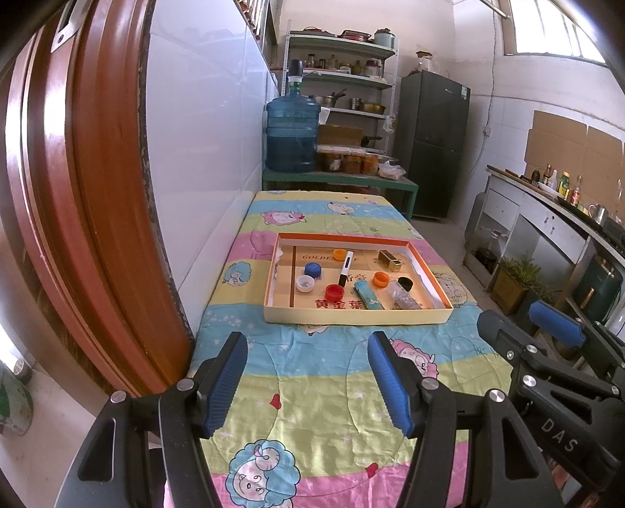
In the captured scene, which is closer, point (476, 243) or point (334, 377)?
point (334, 377)

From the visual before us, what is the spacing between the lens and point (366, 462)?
17.3 centimetres

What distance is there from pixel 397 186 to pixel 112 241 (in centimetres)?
124.4

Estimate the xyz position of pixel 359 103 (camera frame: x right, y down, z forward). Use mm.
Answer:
(448, -1442, 1974)

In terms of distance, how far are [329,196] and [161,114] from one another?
28.61 inches

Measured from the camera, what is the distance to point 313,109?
39.86 inches

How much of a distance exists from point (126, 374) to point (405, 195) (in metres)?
2.393

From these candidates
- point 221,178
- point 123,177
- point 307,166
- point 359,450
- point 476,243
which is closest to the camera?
point 123,177

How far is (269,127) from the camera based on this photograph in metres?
1.048

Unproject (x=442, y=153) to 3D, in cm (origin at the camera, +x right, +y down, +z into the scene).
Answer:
(122.4, -97.1, 191.7)

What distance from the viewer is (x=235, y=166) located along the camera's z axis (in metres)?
0.550

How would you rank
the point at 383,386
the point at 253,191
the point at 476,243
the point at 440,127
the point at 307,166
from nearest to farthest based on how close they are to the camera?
the point at 383,386
the point at 253,191
the point at 307,166
the point at 476,243
the point at 440,127

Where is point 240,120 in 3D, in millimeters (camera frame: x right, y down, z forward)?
(-185, -353, 548)

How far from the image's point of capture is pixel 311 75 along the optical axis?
1796 millimetres

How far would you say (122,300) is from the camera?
159mm

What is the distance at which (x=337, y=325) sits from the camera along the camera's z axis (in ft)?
1.120

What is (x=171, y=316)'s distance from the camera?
0.244m

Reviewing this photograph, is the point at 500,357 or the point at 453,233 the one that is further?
the point at 453,233

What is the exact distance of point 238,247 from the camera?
51.1cm

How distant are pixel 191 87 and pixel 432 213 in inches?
96.73

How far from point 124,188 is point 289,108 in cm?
103.8

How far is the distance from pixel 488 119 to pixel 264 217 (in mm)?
2344

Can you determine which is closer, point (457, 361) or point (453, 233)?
point (457, 361)
